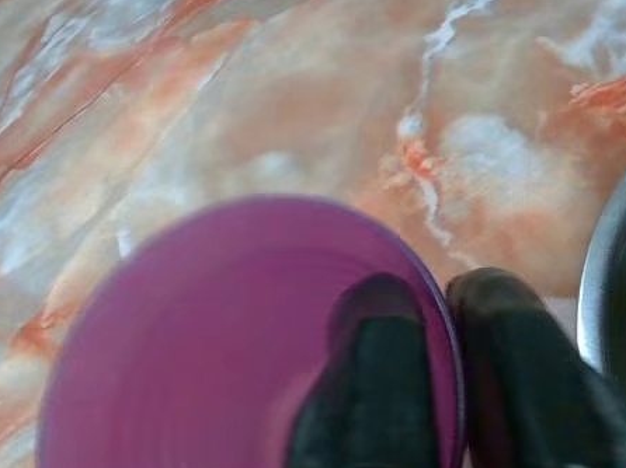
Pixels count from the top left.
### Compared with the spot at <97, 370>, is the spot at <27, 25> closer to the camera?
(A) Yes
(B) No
(B) No

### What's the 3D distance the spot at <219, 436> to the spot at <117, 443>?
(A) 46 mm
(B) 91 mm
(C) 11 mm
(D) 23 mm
(D) 23 mm

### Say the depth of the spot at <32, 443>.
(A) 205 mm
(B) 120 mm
(A) 205 mm

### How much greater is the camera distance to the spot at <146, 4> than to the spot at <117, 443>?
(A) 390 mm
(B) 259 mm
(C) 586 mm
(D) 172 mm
(B) 259 mm

